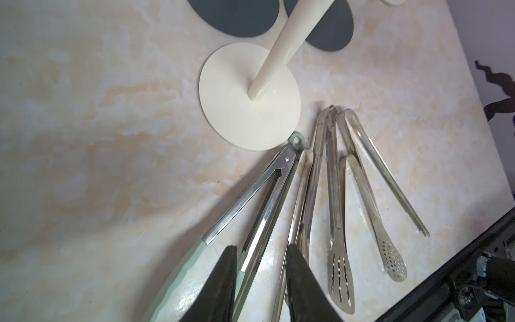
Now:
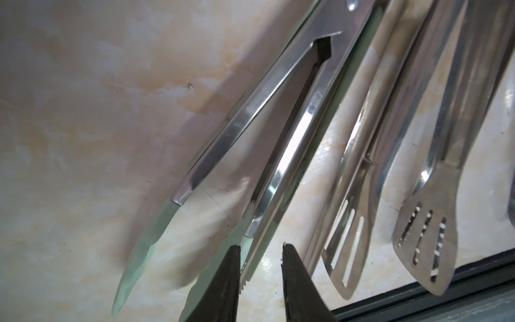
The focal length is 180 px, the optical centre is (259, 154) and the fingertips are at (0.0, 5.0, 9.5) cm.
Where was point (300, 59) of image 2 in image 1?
[270, 175]
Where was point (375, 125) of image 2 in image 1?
[302, 206]
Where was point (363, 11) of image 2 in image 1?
[291, 161]
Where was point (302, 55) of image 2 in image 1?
[270, 174]
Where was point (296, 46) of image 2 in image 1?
[268, 170]
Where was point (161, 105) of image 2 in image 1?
[201, 190]
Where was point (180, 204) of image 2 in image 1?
[207, 244]
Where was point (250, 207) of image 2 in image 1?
[242, 253]
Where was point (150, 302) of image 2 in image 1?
out of view
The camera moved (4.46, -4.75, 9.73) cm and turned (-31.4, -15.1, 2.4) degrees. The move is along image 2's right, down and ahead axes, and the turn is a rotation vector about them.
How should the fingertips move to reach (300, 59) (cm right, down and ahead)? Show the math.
In image 1: (270, 175)
Lens distortion: small
With the camera's turn undone = (270, 175) rotated by (31.4, 15.1, -2.4) degrees = (323, 67)
Shift in x = 323 - 300 = 23 px
Pixels from centre = 323 - 259 = 64 px
Depth = (focal length * move right - pixels from centre * move ahead) / shift = (180 * 4.46 - 64 * 9.73) / 23 = (802.8 - 622.72) / 23 = 180.08 / 23 = 7.8 cm
Right of the camera: about 1.8 cm
Down from the camera: about -3.9 cm
From the fingertips = (right, down, depth) - fingertips = (1.8, -3.9, 7.8) - (0.0, 5.0, 9.5) = (1.8, -8.9, -1.7) cm
Between the fingers? no
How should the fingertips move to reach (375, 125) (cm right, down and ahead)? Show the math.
In image 1: (302, 206)
Lens distortion: small, but non-square pixels can throw off triangulation
Depth by eye: about 11.0 cm
Right of the camera = (x - centre x) * depth / focal length = (375 - 259) * 11.0 / 180 = 7.1 cm
Down from the camera = (y - centre y) * depth / focal length = (125 - 154) * 11.0 / 180 = -1.8 cm
From the fingertips = (right, down, depth) - fingertips = (7.1, -1.8, 11.0) - (0.0, 5.0, 9.5) = (7.1, -6.8, 1.5) cm
Between the fingers? no
